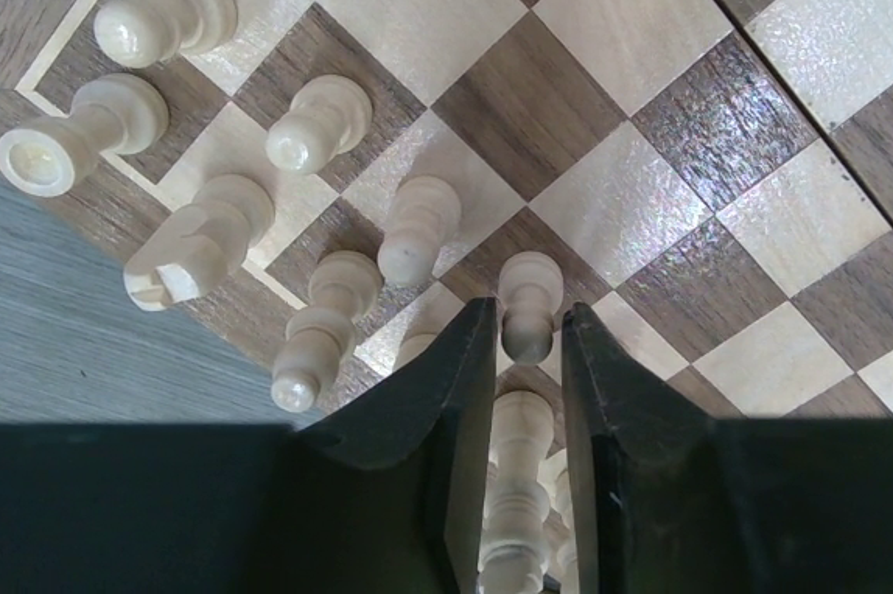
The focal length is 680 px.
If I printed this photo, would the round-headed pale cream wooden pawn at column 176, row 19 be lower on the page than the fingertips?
No.
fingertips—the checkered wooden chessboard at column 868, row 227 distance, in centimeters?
8 centimeters away.
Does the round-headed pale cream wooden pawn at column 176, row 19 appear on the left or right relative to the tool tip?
Hmm, left.
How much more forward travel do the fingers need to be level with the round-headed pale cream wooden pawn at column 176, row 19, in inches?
1 inch from the fingertips.
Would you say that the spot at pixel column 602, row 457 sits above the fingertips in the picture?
No.
